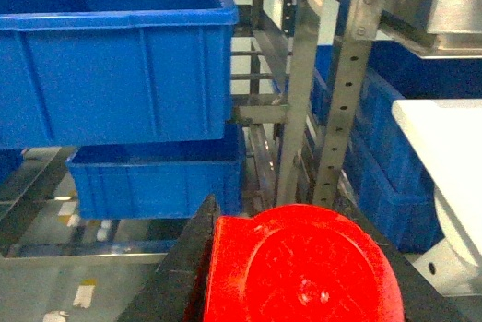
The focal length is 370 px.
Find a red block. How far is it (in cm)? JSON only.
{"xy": [296, 269], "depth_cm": 6.3}
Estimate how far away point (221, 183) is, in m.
0.88
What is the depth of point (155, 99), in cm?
44.2
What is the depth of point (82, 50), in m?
0.40
